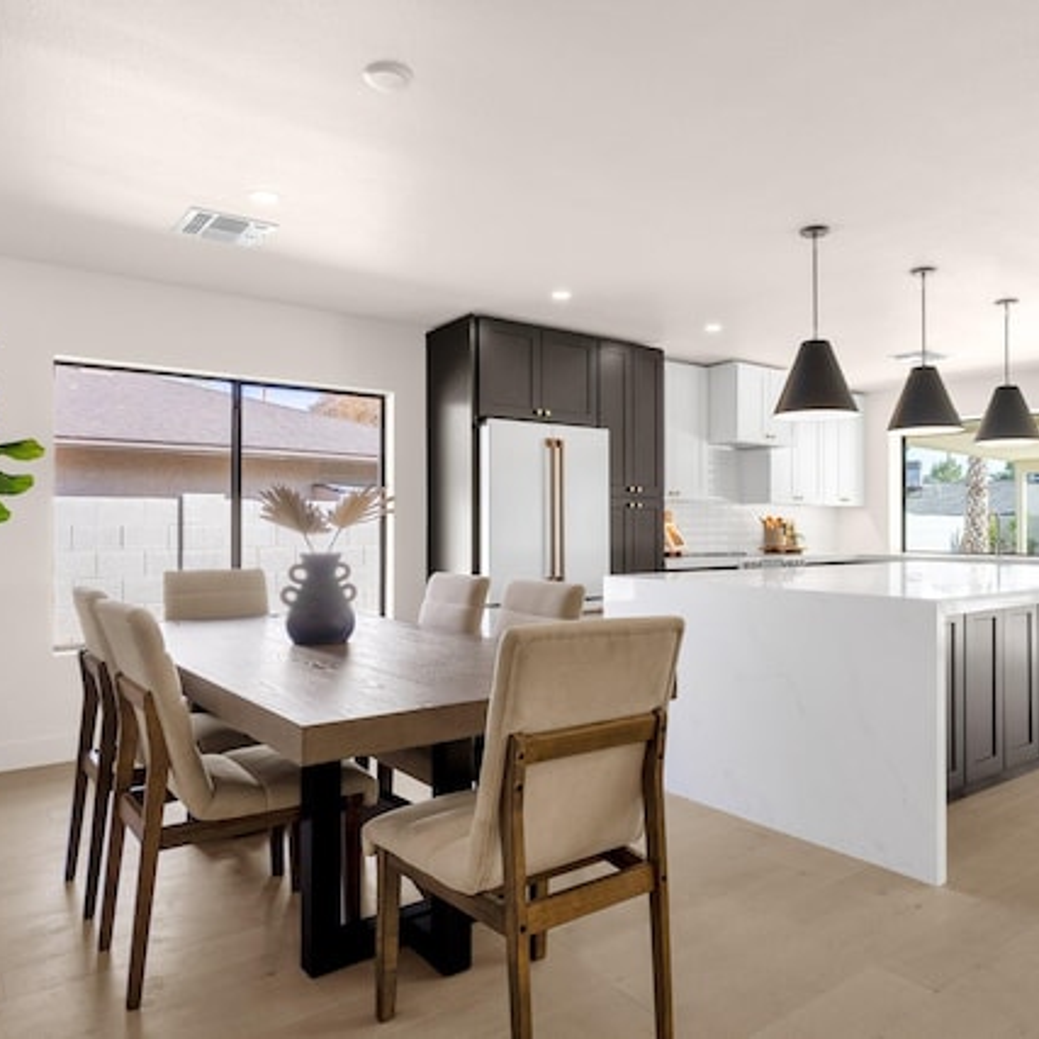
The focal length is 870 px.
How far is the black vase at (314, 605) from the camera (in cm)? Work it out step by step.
Opposite edges: (318, 552), (318, 648)
Physical size ≈ 31.7 cm
Size in pixels = 648 - 552 = 96 px
Distance = focal length × physical size / size in pixels = 870 × 31.7 / 96 = 287.3 cm
